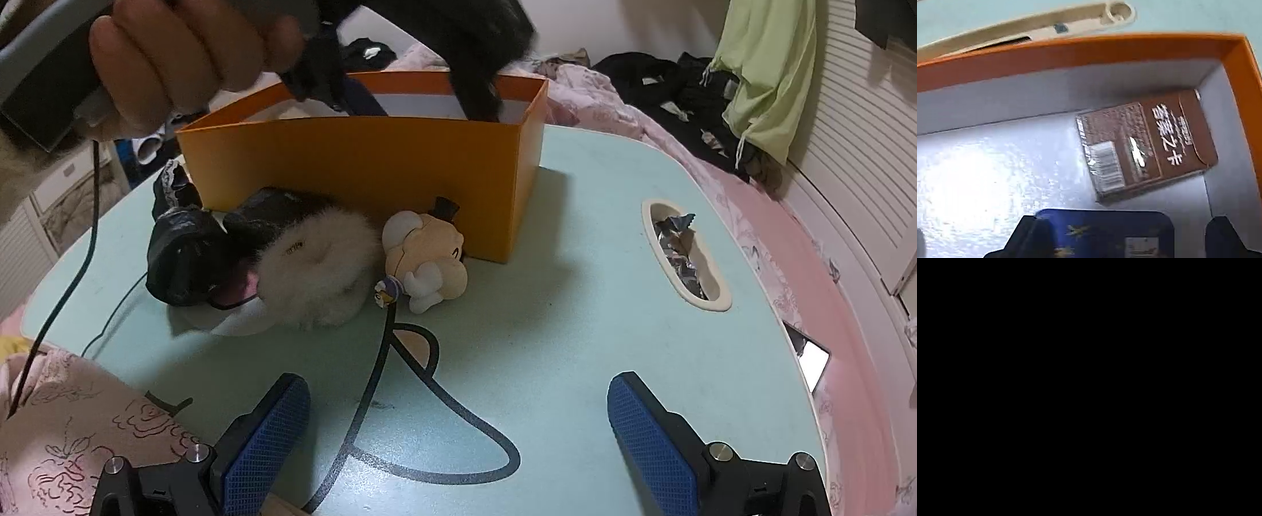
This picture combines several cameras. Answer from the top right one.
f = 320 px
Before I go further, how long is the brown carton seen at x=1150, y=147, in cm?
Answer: 6.5cm
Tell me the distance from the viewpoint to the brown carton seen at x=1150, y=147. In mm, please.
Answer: 153mm
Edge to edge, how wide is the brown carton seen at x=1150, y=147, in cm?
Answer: 4.3cm
